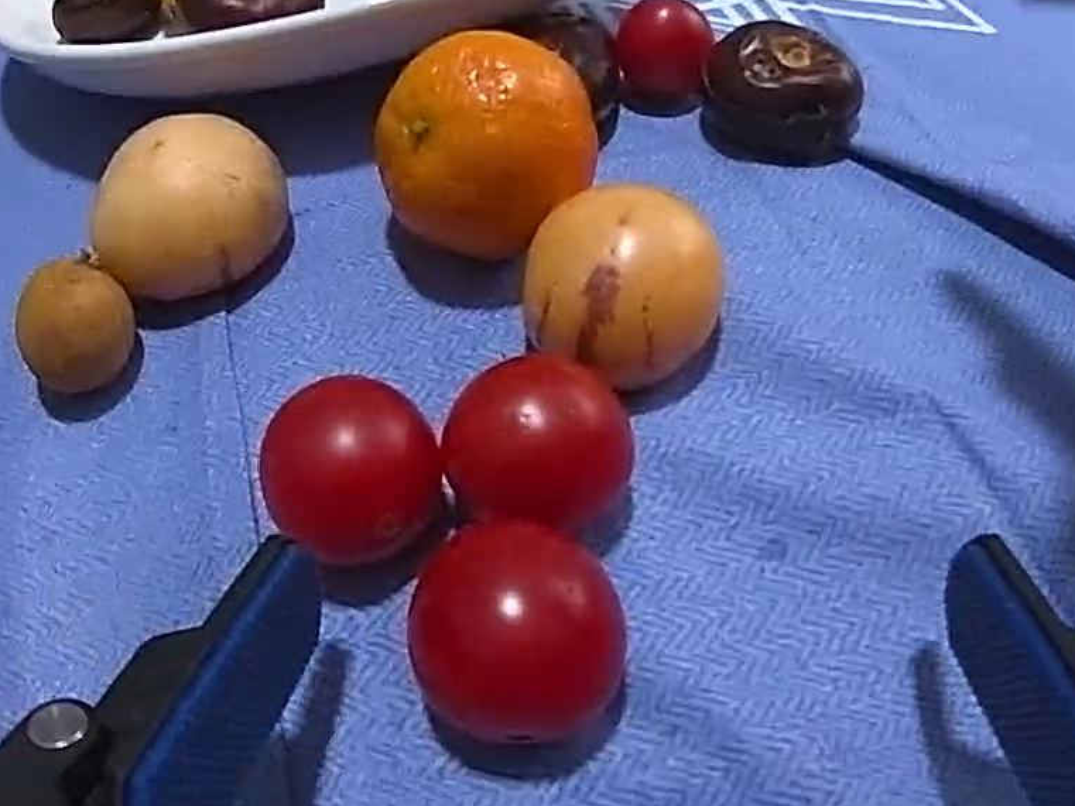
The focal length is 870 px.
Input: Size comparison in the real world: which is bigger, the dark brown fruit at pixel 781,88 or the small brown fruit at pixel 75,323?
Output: the dark brown fruit
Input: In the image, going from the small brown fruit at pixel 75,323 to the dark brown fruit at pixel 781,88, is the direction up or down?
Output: up
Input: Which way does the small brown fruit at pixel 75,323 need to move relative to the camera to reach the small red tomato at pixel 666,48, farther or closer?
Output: farther
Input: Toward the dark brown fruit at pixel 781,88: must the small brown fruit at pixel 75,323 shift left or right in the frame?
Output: right
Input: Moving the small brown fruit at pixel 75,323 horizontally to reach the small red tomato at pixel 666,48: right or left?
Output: right
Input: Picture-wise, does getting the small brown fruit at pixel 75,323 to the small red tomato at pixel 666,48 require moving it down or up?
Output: up
